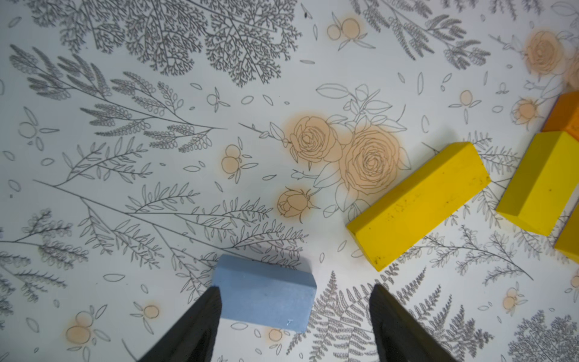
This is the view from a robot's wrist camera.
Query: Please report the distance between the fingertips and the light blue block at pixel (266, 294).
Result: 1 inch
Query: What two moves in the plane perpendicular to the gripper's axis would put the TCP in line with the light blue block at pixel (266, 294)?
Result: left: 0.015 m, then down: 0.021 m
